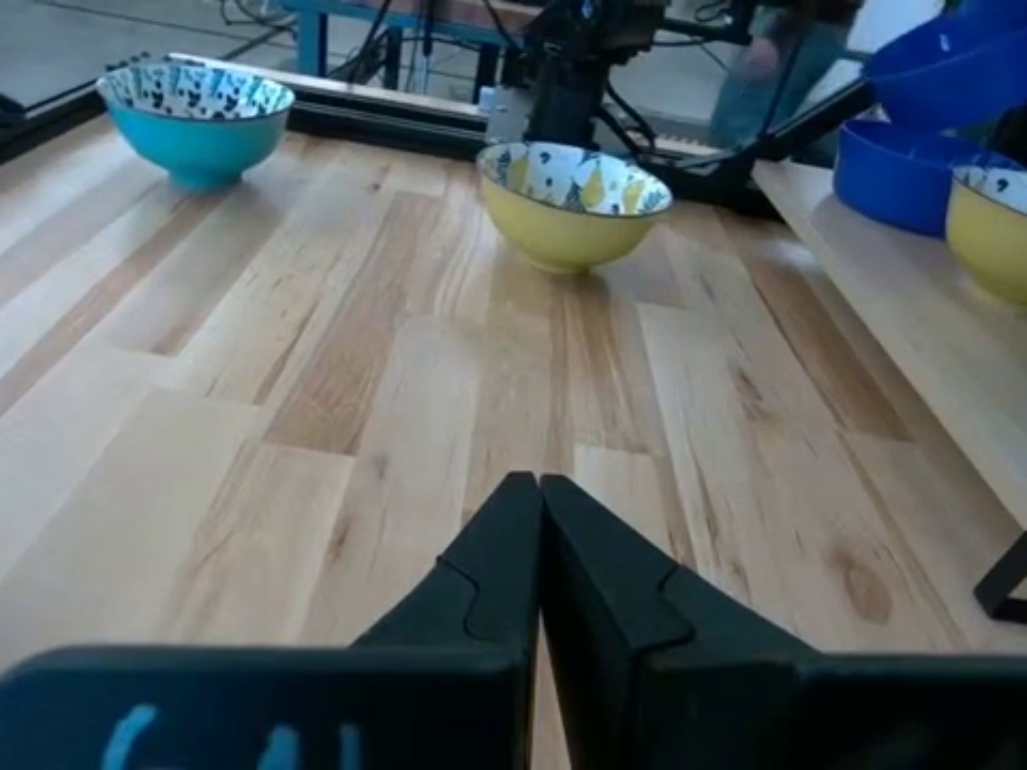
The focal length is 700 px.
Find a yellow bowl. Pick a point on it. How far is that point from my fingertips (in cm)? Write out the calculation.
Where the fingertips would meet: at (548, 513), depth: about 11.0 cm
Yellow bowl: at (557, 185), depth: about 46.9 cm
Forward = object depth - fingertip depth = 46.9 - 11.0 = 35.9 cm
Right of the fingertips: about 4.0 cm
Down from the fingertips: about -15.9 cm
Distance = sqrt(forward^2 + right^2 + down^2) = sqrt(35.9^2 + 4.0^2 + (-15.9)^2) = 39.5 cm
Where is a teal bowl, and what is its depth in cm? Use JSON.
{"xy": [225, 120], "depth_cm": 41.5}
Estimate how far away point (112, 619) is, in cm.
20.0
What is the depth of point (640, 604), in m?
0.066
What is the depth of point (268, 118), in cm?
43.7
